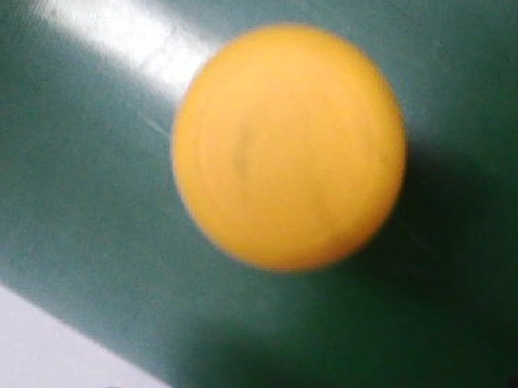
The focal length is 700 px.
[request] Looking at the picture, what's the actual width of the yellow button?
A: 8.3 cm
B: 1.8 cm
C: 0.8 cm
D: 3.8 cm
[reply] D: 3.8 cm
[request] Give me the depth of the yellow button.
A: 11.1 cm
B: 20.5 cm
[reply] A: 11.1 cm
